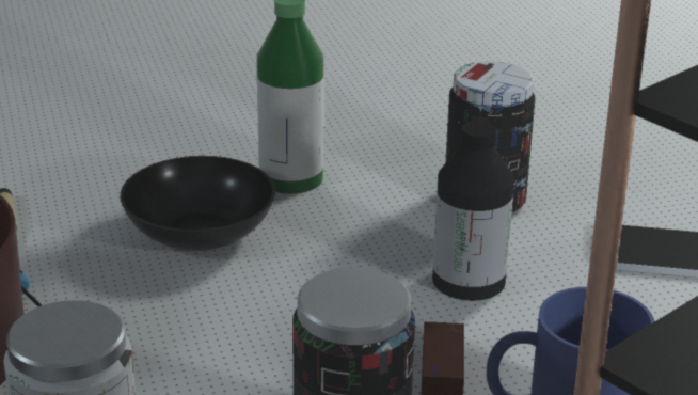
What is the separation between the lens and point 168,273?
49.58 inches

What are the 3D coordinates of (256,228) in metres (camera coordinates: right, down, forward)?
(-0.089, 0.030, 1.331)

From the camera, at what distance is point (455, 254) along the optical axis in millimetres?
1209

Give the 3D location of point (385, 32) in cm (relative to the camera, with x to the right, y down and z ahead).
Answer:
(4.7, -21.0, 175.8)

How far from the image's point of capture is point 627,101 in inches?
23.27

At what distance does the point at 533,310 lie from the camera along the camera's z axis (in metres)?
1.22

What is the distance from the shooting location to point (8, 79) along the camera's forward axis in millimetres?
1618

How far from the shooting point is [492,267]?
1215 mm

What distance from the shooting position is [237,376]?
112.7cm

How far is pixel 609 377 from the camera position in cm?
66.0

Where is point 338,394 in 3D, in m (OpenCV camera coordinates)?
(-0.007, 0.138, 0.967)

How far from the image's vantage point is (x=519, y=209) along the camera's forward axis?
1370 millimetres
